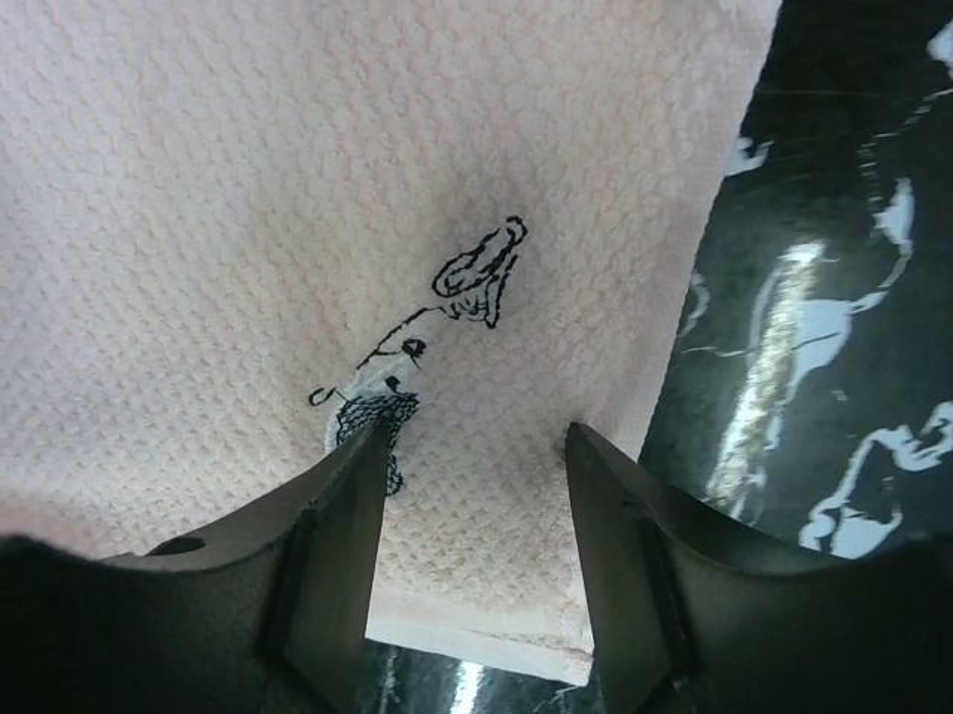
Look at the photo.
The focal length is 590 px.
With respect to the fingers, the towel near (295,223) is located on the left.
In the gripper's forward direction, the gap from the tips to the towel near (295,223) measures 2.8 centimetres.
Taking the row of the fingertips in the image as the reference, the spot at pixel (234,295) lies above it.
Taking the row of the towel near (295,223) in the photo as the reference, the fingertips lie below it.
